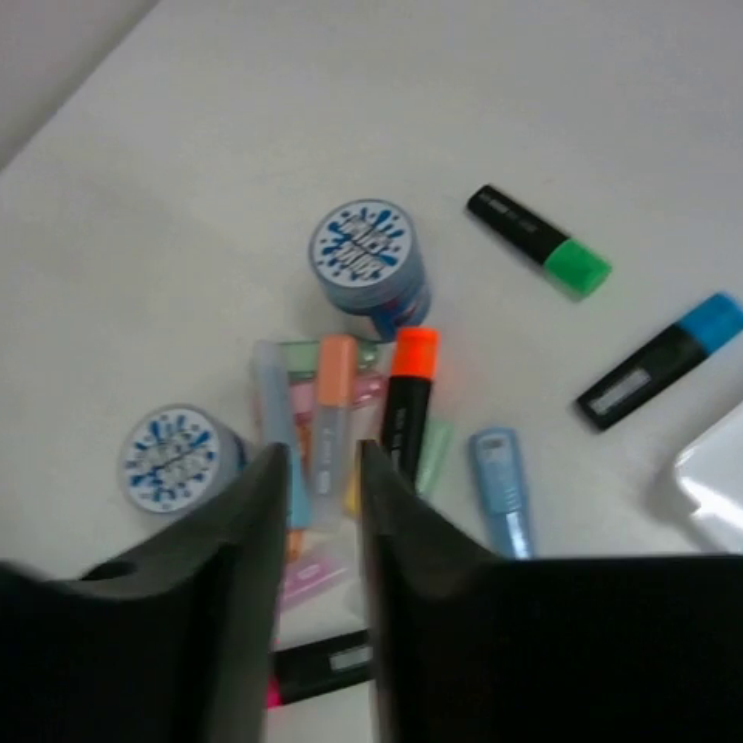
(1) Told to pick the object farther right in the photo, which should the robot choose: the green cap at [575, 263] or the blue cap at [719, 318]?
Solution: the blue cap
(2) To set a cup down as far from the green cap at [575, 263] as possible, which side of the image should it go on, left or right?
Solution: left
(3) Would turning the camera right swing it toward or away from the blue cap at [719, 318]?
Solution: toward
